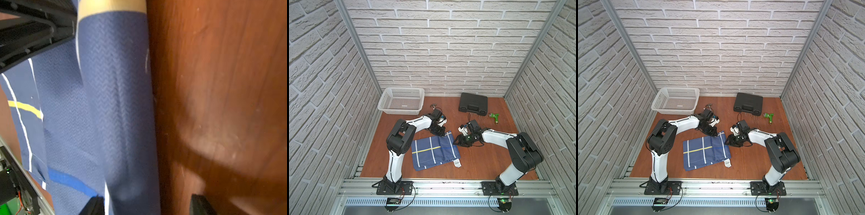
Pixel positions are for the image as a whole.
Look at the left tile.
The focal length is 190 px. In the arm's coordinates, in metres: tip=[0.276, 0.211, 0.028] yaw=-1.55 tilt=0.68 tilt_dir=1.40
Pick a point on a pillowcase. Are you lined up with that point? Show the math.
Pillowcase: pixel (118, 99)
Going straight down, the gripper lands at: (151, 209)
Gap right in the picture ≈ -0.013 m
Gap up in the picture ≈ 0.054 m
Picture right, in the arm's axes = (cos(yaw), sin(yaw)) = (cos(-1.55), sin(-1.55)) = (0.021, -1.000)
Picture up, in the arm's axes = (-sin(yaw), cos(yaw)) = (1.000, 0.021)
Move = gap right × picture right + gap up × picture up = -0.013 × (0.021, -1.000) + 0.054 × (1.000, 0.021) = (0.054, 0.014) m
Target = tip + move = (0.276, 0.211) + (0.054, 0.014) = (0.330, 0.225) m
Distance to move = √(0.054² + 0.014²) = 0.056 m
Lined up (within 0.02 m)? 0.056 ≥ 0.02, so no
